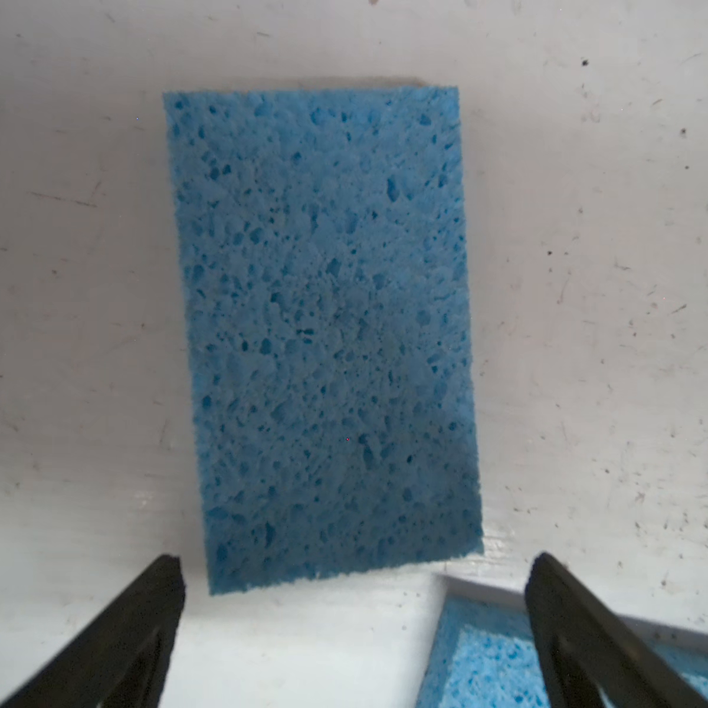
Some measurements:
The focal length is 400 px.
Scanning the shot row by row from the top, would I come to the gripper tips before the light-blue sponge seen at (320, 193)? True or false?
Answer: false
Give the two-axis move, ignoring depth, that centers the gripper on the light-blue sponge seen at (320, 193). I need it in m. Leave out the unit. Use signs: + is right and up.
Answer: -0.008, 0.074
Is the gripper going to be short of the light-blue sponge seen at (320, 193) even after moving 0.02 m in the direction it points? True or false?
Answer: true
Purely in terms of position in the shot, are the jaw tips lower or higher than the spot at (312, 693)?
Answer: higher
